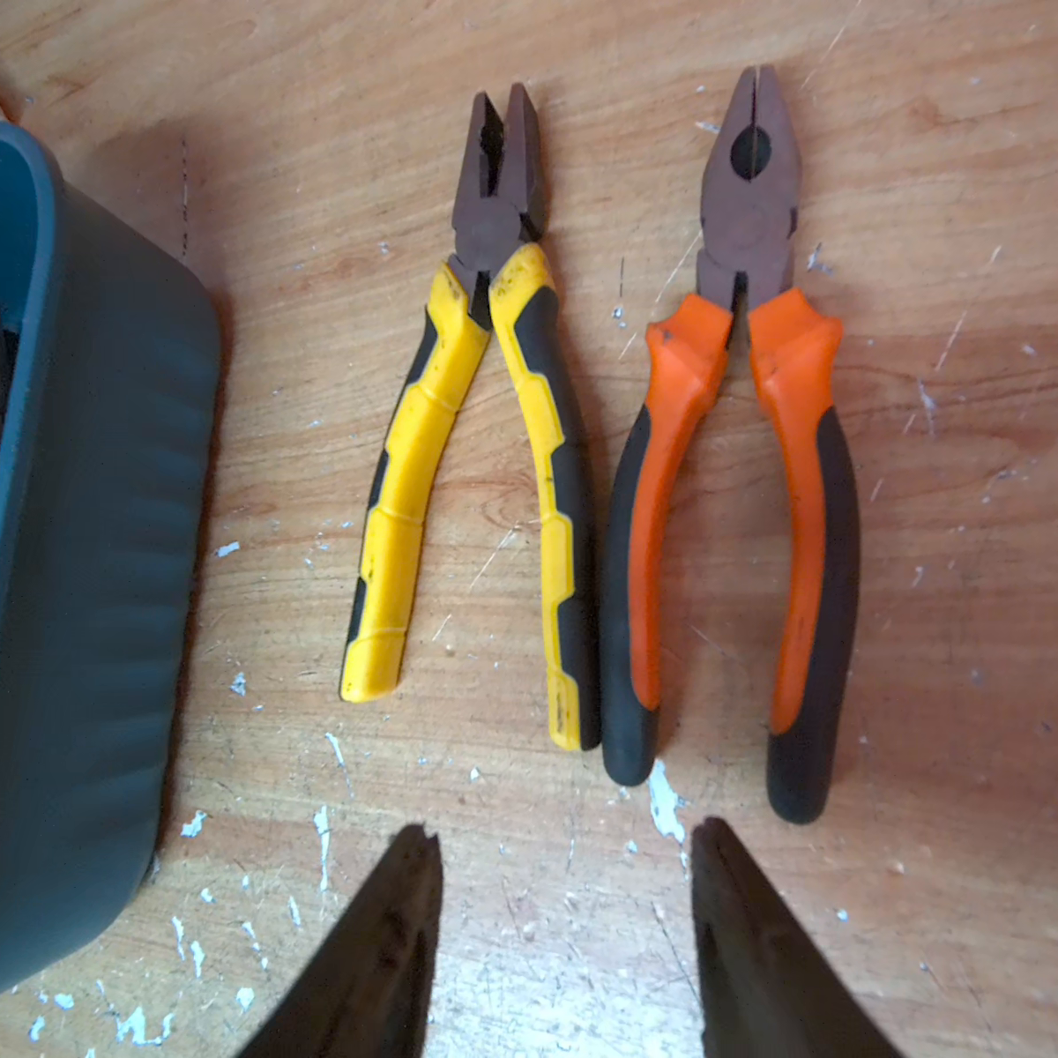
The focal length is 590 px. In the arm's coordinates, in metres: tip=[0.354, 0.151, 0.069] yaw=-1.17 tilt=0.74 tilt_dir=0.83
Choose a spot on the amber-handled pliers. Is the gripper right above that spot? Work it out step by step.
Amber-handled pliers: pixel (752, 174)
Spot straight below the gripper: (635, 792)
Error right in the image: about 0.034 m
Error up in the image: about 0.139 m
Image right, in the arm's axes = (cos(yaw), sin(yaw)) = (cos(-1.17), sin(-1.17)) = (0.390, -0.921)
Image up, in the arm's axes = (-sin(yaw), cos(yaw)) = (0.921, 0.390)
Move = error right * image right + error up * image up = 0.034 * (0.390, -0.921) + 0.139 * (0.921, 0.390) = (0.141, 0.023) m
Target = tip + move = (0.354, 0.151) + (0.141, 0.023) = (0.495, 0.174) m
Length of the move = sqrt(0.141^2 + 0.023^2) = 0.143 m
Lined up (within 0.02 m)? 0.143 >= 0.02, so no
